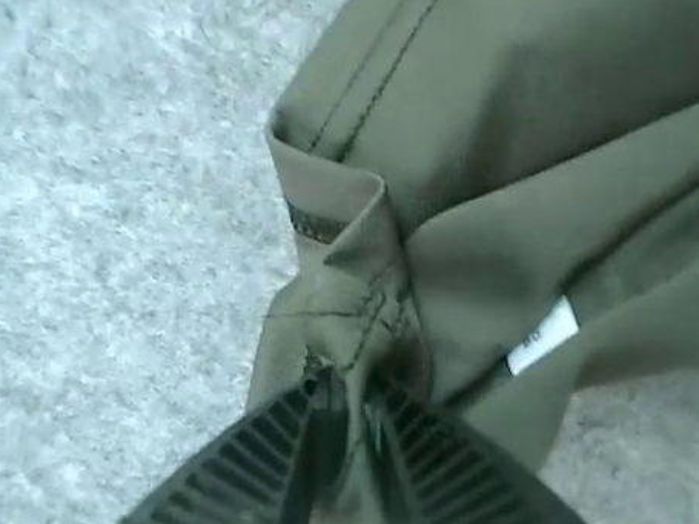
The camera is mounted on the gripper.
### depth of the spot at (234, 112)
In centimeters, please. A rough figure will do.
14 cm

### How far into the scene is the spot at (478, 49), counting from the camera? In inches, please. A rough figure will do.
5 in

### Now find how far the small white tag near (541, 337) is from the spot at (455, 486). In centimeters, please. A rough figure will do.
5 cm

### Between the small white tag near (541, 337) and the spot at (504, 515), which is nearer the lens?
The spot at (504, 515)

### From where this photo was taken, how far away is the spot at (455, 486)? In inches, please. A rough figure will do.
4 in

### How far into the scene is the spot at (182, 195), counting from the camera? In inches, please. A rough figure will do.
6 in

